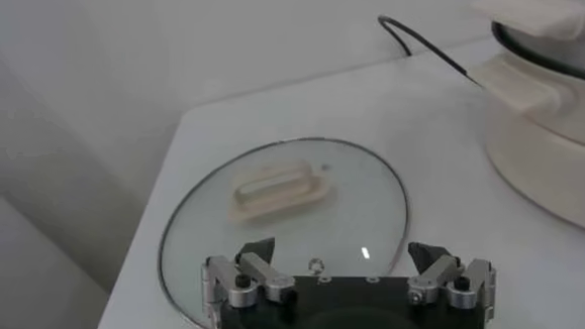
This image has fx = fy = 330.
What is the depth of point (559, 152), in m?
0.281
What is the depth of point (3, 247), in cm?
51.8
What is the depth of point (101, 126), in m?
0.640
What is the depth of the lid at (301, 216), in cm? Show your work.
True span ≈ 28.2 cm
Edges: (159, 260), (403, 186)
Apparent span = √((403 - 159)² + (260 - 186)²) = 255 px
Distance from the camera = focal length · true span / apparent span = 330 · 28.2 / 255 = 36.5 cm
